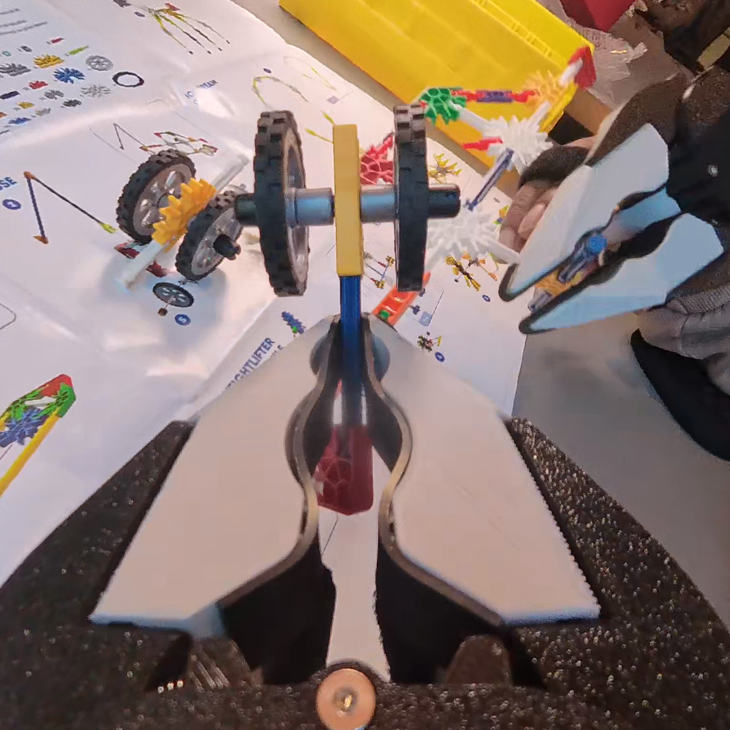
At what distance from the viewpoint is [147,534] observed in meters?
0.07

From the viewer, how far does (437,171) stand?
445mm

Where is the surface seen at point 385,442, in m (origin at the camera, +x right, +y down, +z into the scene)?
(0.004, 0.016, 0.104)

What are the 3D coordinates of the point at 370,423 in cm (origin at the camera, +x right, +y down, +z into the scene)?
(0.1, 1.4, 12.3)

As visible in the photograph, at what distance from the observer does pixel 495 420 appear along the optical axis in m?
0.10

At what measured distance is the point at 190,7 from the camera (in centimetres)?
41.7

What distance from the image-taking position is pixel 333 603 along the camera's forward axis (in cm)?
18.4

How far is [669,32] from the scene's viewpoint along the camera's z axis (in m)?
3.02

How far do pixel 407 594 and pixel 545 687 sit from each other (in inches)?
0.80

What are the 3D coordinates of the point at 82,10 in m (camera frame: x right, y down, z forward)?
(-0.185, -0.230, 0.339)

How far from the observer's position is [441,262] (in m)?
0.36

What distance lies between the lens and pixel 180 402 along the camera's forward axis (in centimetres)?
20.5

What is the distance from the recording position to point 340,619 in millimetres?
182
